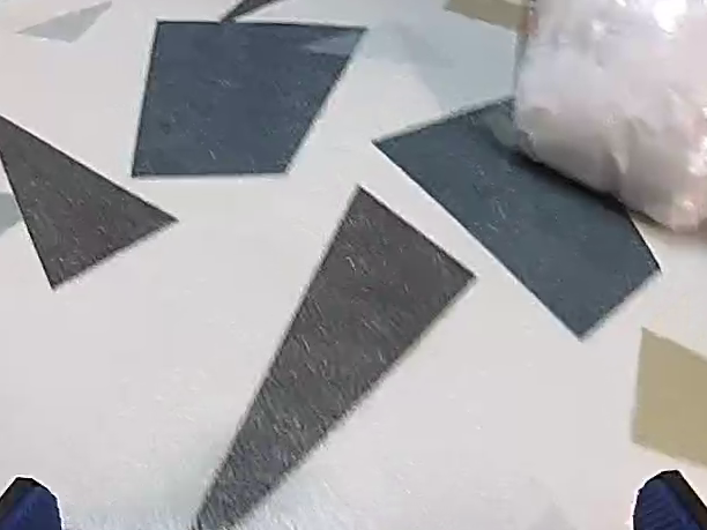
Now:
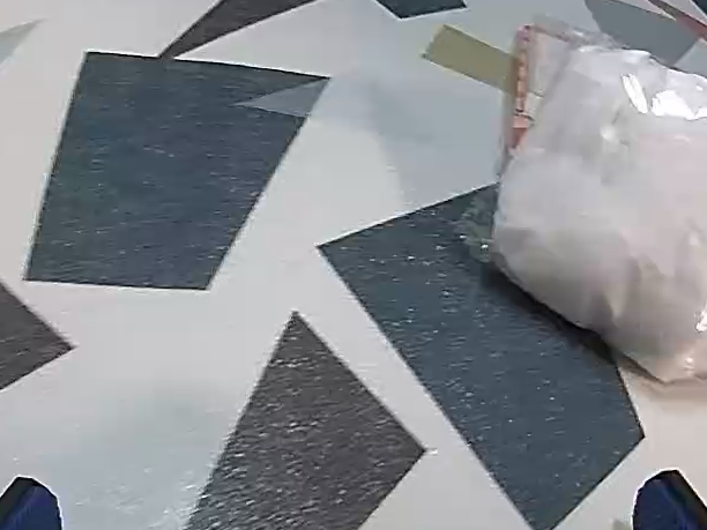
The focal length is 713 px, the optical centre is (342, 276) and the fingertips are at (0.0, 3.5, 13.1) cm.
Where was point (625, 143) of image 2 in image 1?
[611, 32]
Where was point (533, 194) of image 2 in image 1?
[542, 80]
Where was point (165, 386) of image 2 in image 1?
[255, 242]
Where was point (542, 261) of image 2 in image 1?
[555, 130]
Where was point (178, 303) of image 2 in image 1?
[261, 184]
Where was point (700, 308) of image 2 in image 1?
[691, 155]
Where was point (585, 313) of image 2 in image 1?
[598, 174]
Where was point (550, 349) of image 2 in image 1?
[573, 206]
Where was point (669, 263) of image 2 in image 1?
[658, 120]
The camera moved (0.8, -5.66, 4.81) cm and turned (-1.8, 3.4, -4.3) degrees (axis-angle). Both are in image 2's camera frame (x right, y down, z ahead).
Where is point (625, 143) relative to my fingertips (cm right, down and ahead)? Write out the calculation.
Same point in image 1: (611, 32)
Lens distortion: too large to triangulate
Depth by eye ≈ 22.0 cm
Right of the camera ≈ 9.4 cm
Down from the camera ≈ -4.4 cm
Offset = (right, down, depth) − fingertips = (9.4, -4.4, 22.0) − (0.0, 3.5, 13.1) = (9.4, -7.9, 8.9) cm
Between the fingers? no
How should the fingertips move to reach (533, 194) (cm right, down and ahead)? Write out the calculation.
Same point in image 1: (542, 80)
Lens distortion: too large to triangulate
Depth by eye ≈ 23.6 cm
Right of the camera ≈ 6.5 cm
Down from the camera ≈ -2.8 cm
Offset = (right, down, depth) − fingertips = (6.5, -2.8, 23.6) − (0.0, 3.5, 13.1) = (6.5, -6.3, 10.5) cm
Between the fingers? no
